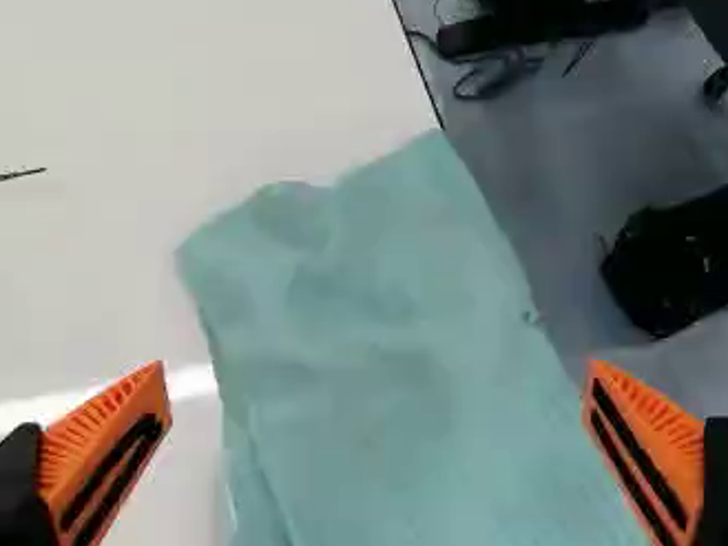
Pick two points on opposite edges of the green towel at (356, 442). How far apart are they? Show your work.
Physical size ≈ 16.5 cm
Endpoints: (231, 486), (561, 371)
Size in the image = √((561 − 231)² + (486 − 371)²) = 349 px
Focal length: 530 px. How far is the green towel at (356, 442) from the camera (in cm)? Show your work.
Depth = focal length × physical size / size in the image = 530 × 16.5 / 349 = 25.1 cm
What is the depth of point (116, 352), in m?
0.28
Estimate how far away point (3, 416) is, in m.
0.26
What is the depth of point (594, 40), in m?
1.43
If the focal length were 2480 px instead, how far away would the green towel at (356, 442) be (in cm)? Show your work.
Depth = focal length × physical size / size in the image = 2480 × 16.5 / 349 = 117.2 cm
